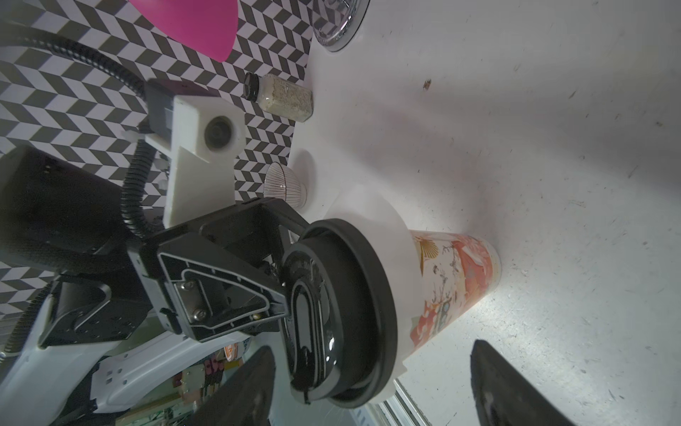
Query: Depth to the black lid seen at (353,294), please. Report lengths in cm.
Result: Somewhere near 9.9 cm.
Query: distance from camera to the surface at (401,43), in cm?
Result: Somewhere near 30.8 cm.
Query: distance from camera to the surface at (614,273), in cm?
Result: Looks like 17.0 cm.
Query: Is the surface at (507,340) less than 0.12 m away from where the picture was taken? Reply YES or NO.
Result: NO
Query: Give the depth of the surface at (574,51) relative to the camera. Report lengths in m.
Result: Maybe 0.187 m.
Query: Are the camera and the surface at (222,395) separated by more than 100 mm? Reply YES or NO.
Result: NO
